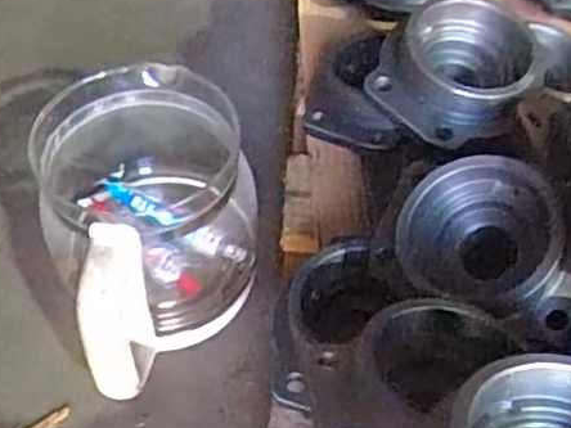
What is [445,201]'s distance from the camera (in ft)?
1.471

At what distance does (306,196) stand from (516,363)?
304mm

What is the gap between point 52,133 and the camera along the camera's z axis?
22.36 inches

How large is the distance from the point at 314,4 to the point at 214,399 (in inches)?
14.01

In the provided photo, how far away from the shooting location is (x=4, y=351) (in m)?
0.641

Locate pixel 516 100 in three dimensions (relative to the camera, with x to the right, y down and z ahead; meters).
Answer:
(0.139, -0.068, 0.488)

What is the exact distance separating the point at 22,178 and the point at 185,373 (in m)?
0.264

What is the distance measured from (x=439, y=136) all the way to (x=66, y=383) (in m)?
0.341

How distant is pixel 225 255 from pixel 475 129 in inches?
8.66

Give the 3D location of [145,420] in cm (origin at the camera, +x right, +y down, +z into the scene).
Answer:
(-10.6, 15.8, 60.8)

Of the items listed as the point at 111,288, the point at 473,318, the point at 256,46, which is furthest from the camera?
the point at 256,46

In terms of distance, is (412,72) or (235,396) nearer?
(412,72)

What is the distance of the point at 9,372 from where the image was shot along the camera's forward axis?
628 millimetres

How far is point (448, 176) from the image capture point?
43.9 cm

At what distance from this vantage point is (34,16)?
37.43 inches

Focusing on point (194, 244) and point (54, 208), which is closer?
point (54, 208)

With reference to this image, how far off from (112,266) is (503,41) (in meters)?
0.295

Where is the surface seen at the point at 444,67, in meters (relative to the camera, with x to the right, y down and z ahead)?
(0.108, -0.099, 0.550)

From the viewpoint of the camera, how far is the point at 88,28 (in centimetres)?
93.2

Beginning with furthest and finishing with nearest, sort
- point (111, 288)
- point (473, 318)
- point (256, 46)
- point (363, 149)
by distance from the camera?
1. point (256, 46)
2. point (363, 149)
3. point (111, 288)
4. point (473, 318)

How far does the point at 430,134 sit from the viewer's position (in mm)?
502

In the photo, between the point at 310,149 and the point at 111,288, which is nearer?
the point at 111,288

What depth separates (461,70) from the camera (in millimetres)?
552
